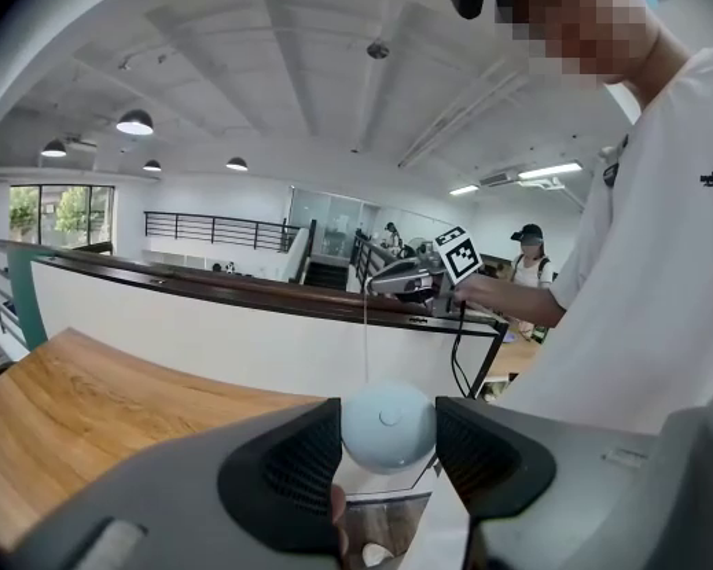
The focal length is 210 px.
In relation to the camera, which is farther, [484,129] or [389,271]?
[484,129]

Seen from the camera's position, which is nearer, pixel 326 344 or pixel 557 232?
pixel 326 344

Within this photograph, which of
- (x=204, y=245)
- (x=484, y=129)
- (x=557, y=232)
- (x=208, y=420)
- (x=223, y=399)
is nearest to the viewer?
(x=208, y=420)

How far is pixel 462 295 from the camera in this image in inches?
13.99

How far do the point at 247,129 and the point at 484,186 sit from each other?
235.21 inches

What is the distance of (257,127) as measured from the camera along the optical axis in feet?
14.860

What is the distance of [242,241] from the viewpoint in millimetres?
5833

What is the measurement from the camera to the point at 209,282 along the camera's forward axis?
1.583 feet

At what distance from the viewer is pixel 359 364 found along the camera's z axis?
482mm

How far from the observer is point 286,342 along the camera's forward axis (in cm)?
45.4

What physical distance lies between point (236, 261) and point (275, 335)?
640.6cm

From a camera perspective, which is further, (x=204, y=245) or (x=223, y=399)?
(x=204, y=245)

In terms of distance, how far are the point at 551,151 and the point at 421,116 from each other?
2.409 m

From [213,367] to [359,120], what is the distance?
4918mm

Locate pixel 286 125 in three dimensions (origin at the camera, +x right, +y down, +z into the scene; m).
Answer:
(-1.835, -3.968, 4.489)

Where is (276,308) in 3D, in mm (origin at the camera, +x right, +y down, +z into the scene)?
(-169, 48, 430)

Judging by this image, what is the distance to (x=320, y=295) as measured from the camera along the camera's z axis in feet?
1.713

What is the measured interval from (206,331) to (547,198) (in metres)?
6.076

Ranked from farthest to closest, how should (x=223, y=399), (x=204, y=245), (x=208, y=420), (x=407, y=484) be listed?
(x=204, y=245) > (x=407, y=484) > (x=223, y=399) > (x=208, y=420)

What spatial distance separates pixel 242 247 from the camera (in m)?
5.760

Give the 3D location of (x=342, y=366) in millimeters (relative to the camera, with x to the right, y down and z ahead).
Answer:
(-36, 195, 479)

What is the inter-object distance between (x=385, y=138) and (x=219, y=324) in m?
5.536

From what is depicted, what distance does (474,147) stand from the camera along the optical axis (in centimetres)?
343.5
